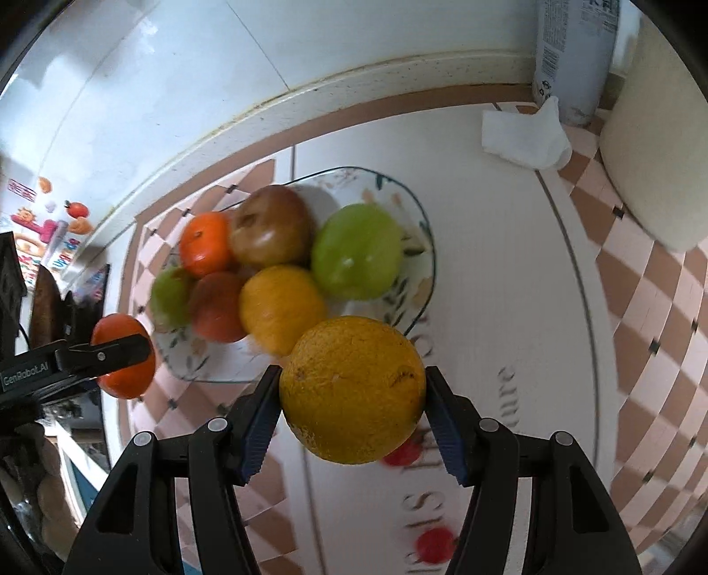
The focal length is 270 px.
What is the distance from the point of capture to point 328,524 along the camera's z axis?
6.48 inches

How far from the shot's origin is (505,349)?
0.160m

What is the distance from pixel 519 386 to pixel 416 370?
4.34 inches

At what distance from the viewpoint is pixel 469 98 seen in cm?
21.2

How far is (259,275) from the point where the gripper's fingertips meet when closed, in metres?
0.083

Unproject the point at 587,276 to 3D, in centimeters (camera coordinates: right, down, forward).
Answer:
(17.7, -1.8, 14.8)

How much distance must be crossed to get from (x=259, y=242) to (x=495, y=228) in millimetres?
167

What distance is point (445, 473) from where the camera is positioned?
0.500 ft

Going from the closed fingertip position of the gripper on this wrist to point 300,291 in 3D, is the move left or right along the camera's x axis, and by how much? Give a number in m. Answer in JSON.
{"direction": "left", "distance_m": 0.031}

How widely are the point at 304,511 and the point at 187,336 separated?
7.67 inches

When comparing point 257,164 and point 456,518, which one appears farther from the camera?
point 257,164

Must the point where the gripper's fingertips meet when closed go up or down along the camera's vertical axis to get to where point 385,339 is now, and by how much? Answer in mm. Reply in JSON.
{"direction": "up", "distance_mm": 23}

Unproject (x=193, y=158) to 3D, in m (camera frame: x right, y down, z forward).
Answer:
(-0.209, -0.187, 0.280)

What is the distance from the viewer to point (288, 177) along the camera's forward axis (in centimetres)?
25.3

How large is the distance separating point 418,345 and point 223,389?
0.174m

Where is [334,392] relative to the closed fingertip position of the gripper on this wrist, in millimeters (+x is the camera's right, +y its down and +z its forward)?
(-7, -7, -46)

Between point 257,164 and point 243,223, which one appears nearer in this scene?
point 243,223

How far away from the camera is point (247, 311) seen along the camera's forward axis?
0.159 m

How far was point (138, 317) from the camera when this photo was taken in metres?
0.291

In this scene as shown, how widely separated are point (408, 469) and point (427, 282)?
0.127 meters

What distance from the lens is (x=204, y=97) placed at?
209 mm

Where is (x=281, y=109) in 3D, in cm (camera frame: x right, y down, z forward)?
(-7.8, -21.3, 24.3)

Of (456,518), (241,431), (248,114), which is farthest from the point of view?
(248,114)

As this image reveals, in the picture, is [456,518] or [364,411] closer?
[364,411]

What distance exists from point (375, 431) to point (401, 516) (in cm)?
13.6

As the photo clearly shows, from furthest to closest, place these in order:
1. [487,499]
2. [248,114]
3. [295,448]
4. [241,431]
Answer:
[248,114] → [295,448] → [241,431] → [487,499]

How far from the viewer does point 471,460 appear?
2.29 inches
